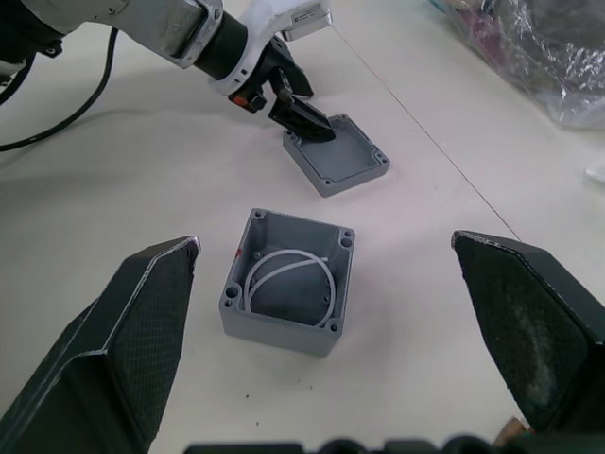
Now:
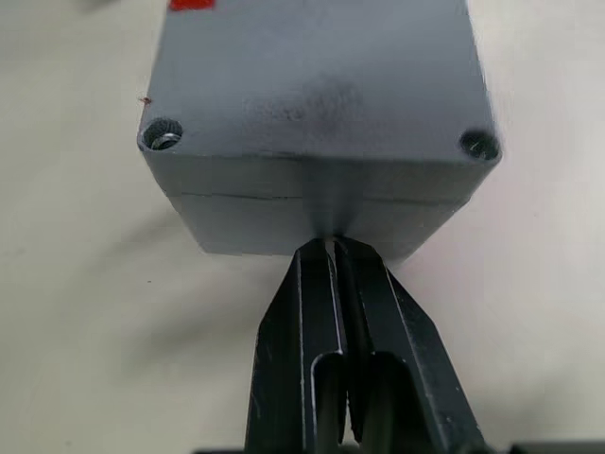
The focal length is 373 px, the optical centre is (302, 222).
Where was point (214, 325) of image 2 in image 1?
[219, 379]
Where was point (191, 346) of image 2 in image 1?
[207, 387]
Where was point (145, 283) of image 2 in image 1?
[191, 352]
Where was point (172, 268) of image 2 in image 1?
[206, 347]
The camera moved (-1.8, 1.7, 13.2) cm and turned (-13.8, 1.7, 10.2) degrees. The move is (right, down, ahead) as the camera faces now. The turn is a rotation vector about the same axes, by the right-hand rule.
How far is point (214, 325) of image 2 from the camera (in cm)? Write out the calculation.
In image 1: (219, 379)
Lens distortion: small
Without the rotation = (219, 379) rotated by (13.8, -1.7, -10.2) degrees = (233, 294)
Shift in y = 294 − 325 = -31 px
Pixels from centre = 294 − 222 = 72 px
Depth = (focal length × move down − pixels from centre × move ahead) / shift = (373 × 1.7 − 72 × 13.2) / (-31) = (634.1 − 950.4) / (-31) = -316.3 / (-31) = 10.2 cm
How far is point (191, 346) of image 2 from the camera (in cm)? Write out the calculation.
In image 1: (207, 387)
Lens distortion: small
Without the rotation = (207, 387) rotated by (13.8, -1.7, -10.2) degrees = (224, 303)
Shift in y = 303 − 346 = -43 px
Pixels from centre = 303 − 222 = 81 px
Depth = (focal length × move down − pixels from centre × move ahead) / shift = (373 × 1.7 − 81 × 13.2) / (-43) = (634.1 − 1069.2) / (-43) = -435.1 / (-43) = 10.1 cm
